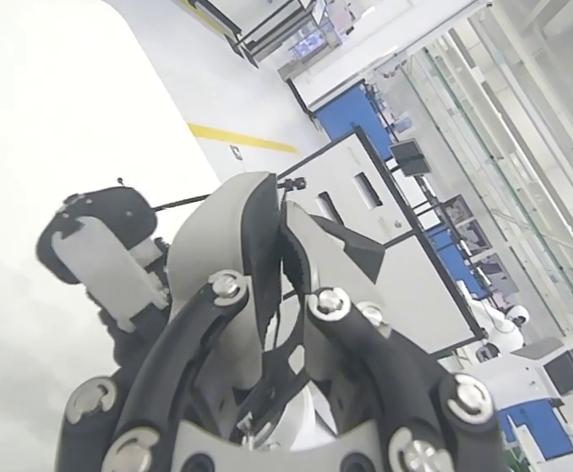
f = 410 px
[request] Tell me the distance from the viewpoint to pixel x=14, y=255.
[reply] ~281 mm.
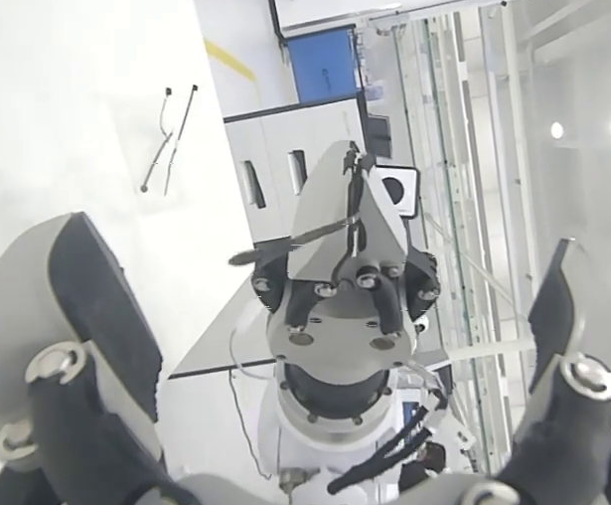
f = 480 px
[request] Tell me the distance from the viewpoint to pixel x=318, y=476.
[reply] ~284 mm.
